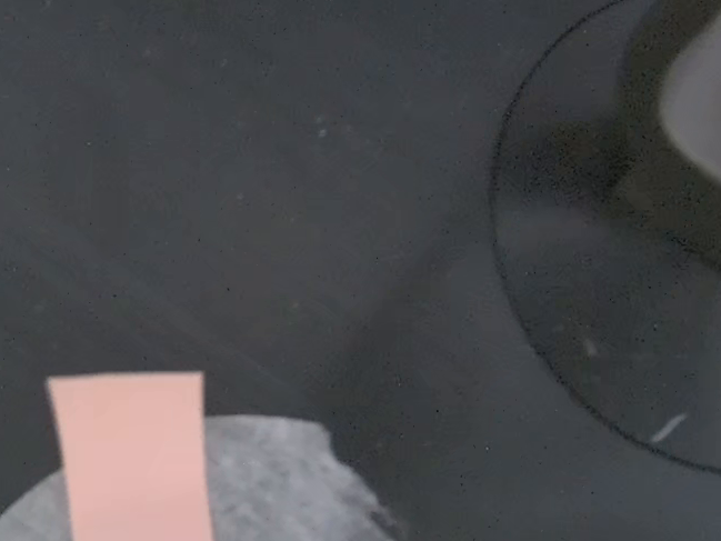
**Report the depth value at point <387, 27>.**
5.3 in

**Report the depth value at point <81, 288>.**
4.4 in

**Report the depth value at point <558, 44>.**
5.5 in

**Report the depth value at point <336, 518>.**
4.1 in

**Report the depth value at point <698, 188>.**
4.9 in

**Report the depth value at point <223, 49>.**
5.0 in

